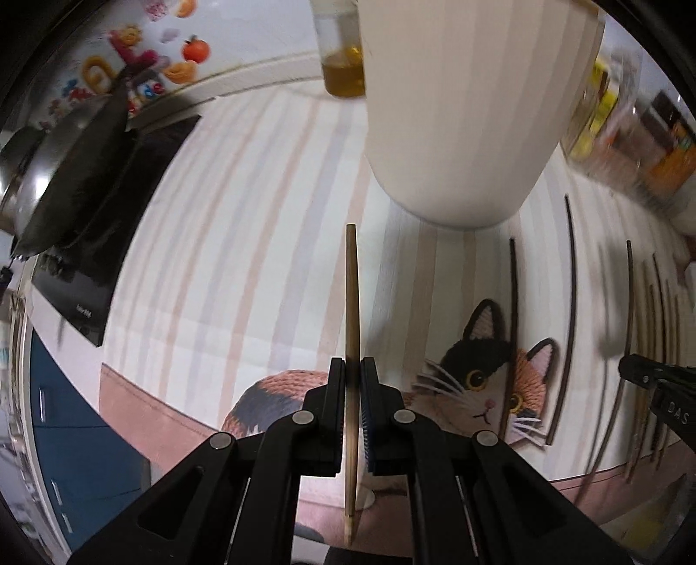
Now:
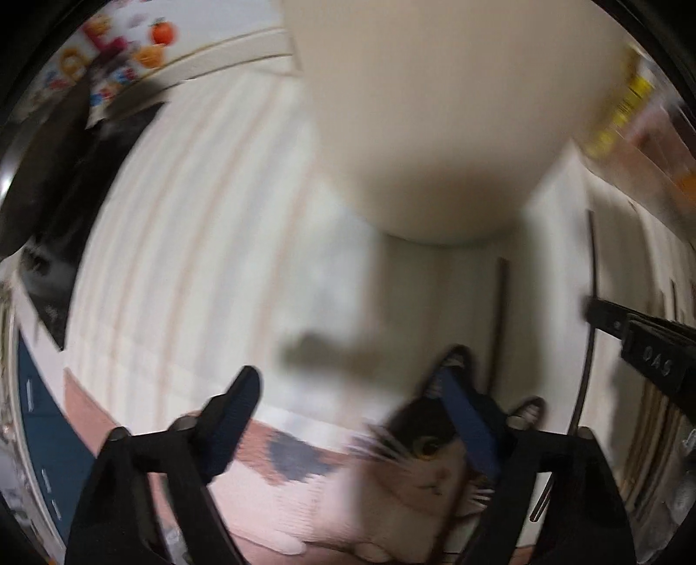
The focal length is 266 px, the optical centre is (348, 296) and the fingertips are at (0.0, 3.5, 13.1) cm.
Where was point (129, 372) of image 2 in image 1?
[192, 354]
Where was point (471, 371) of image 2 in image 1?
[498, 319]
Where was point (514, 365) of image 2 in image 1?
[527, 315]
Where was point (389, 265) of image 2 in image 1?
[431, 244]
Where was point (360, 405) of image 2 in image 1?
[419, 348]
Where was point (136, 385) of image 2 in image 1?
[200, 365]
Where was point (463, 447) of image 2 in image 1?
[504, 376]
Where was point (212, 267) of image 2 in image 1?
[282, 253]
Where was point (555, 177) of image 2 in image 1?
[544, 174]
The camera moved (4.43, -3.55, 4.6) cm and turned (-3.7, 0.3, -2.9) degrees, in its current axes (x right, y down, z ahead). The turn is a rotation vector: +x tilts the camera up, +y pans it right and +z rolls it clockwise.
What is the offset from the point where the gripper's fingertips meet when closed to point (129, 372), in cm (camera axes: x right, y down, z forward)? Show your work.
Same point in image 1: (192, 354)
Lens distortion: too large to triangulate
Depth: about 16.5 cm
Right of the camera: about -19.0 cm
Down from the camera: about 6.6 cm
Offset = (right, down, depth) - fingertips = (-19.0, 6.6, 16.5) - (0.0, 3.5, 13.1) = (-19.0, 3.1, 3.4) cm
Between the fingers? no
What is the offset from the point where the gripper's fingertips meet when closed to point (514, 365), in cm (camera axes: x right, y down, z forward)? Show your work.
Same point in image 1: (527, 315)
Lens distortion: too large to triangulate
Depth: about 14.8 cm
Right of the camera: about 11.0 cm
Down from the camera: about 4.6 cm
Offset = (right, down, depth) - fingertips = (11.0, 4.6, 14.8) - (0.0, 3.5, 13.1) = (11.0, 1.1, 1.7) cm
Between the fingers? no
